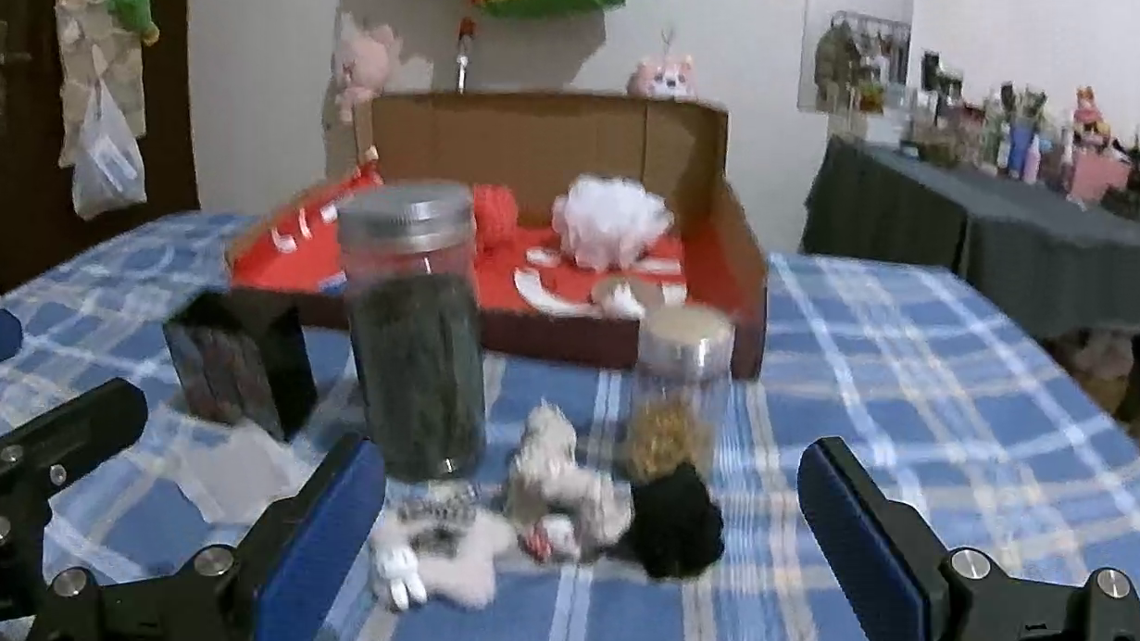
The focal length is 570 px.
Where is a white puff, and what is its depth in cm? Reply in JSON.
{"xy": [612, 219], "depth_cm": 47.2}
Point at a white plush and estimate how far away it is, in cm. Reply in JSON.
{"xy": [445, 553], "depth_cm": 19.8}
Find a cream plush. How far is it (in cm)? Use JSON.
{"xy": [561, 479], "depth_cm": 21.2}
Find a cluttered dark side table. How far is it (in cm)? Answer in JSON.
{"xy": [1038, 243], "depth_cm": 68.8}
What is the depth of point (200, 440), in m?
0.243
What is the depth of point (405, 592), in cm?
17.7
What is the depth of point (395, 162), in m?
0.569
